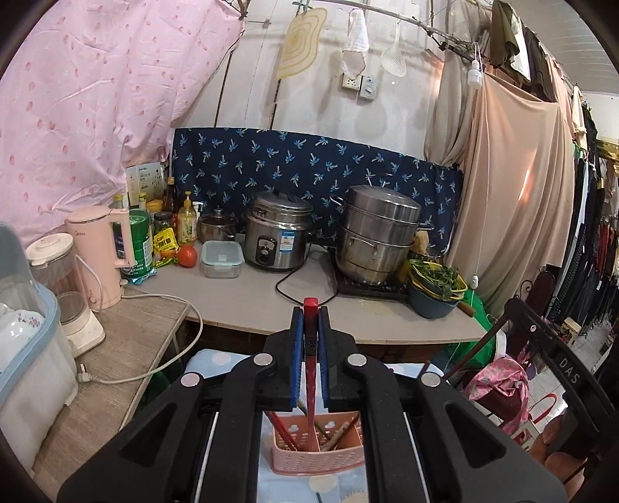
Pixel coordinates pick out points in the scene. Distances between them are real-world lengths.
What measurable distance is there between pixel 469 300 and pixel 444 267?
57.2 cm

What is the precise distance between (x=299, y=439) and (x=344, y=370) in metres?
0.358

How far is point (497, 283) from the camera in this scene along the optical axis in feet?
3.563

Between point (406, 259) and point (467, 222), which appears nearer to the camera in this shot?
point (406, 259)

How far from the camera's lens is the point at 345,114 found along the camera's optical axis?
1.027 metres

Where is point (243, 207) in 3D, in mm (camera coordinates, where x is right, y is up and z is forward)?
(-320, 207, 1091)

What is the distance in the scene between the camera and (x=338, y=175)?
1029 millimetres

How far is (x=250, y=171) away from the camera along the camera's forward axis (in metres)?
1.013

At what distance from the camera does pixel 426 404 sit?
5.4 centimetres

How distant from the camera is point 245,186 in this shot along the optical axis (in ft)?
3.443

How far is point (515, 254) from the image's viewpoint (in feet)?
3.168

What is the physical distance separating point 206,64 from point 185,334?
1.149m

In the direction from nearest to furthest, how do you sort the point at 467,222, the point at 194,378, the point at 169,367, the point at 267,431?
the point at 194,378 → the point at 267,431 → the point at 169,367 → the point at 467,222

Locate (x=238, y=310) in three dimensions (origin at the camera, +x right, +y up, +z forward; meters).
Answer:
(-0.208, -0.170, 0.646)

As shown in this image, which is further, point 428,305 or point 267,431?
point 428,305

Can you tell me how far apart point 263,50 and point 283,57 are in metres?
0.249

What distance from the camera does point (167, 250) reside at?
788mm
